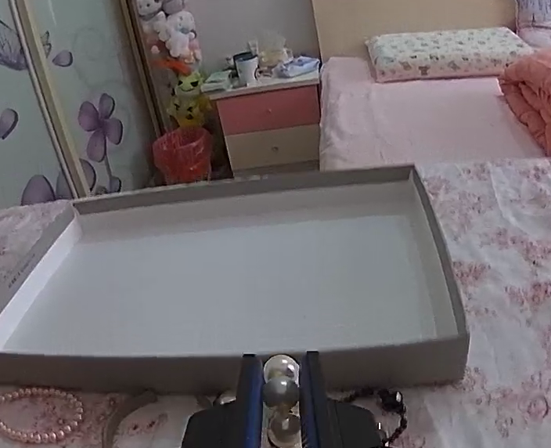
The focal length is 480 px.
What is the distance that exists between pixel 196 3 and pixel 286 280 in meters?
2.14

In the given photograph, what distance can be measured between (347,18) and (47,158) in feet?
4.59

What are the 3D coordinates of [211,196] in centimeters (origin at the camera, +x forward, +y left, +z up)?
(43.1, 5.7, 2.5)

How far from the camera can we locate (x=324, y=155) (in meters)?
1.35

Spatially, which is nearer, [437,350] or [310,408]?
[310,408]

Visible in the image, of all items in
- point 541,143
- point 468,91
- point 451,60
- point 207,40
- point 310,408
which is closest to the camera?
point 310,408

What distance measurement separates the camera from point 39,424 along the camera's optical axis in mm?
255

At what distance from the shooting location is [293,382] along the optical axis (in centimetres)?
12.1

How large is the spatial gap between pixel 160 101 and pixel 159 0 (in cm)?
61.6

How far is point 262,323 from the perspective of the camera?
0.31 m

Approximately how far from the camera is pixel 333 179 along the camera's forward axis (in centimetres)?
41.0

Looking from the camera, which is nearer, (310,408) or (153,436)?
(310,408)

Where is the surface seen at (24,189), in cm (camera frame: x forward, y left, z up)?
(141.8, 81.2, 11.8)

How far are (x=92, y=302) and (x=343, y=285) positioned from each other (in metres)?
0.19

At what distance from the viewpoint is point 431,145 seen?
123.1 centimetres

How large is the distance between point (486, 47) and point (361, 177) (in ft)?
5.31

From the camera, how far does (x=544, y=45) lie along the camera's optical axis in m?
1.71

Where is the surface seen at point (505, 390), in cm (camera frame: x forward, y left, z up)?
(22.5, -12.3, -8.7)

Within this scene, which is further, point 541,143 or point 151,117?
point 151,117

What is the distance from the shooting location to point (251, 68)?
205.4 centimetres

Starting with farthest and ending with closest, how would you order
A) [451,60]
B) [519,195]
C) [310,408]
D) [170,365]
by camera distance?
[451,60] → [519,195] → [170,365] → [310,408]

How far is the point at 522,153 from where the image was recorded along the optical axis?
1.13 meters

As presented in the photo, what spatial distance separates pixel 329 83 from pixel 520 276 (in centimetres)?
165.2
